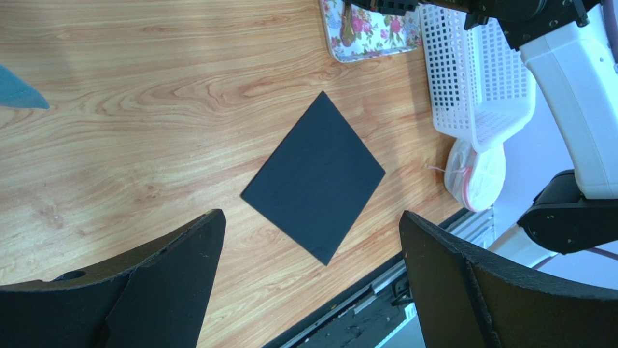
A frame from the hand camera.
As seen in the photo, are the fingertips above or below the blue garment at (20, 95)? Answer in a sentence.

In the photo, the fingertips are below the blue garment at (20, 95).

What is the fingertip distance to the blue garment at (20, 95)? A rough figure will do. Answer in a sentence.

The distance separating the blue garment at (20, 95) from the fingertips is 19 centimetres.

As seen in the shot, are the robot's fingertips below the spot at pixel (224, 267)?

No.

